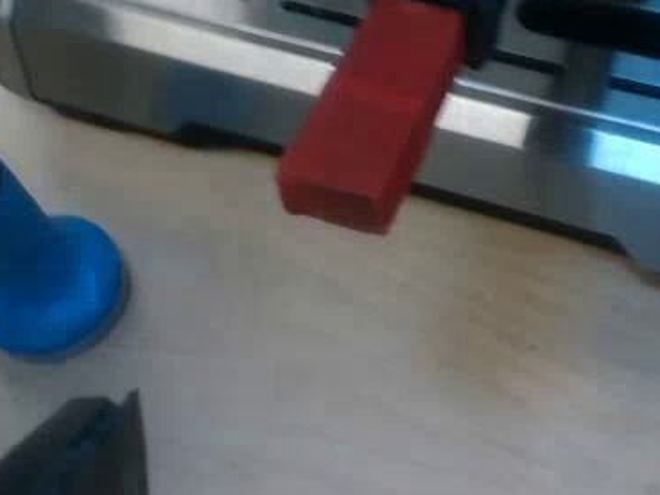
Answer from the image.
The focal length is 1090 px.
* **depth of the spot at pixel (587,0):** 34 cm
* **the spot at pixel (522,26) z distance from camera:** 34 cm
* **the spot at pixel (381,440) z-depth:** 34 cm
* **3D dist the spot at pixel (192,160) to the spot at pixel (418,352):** 12 cm
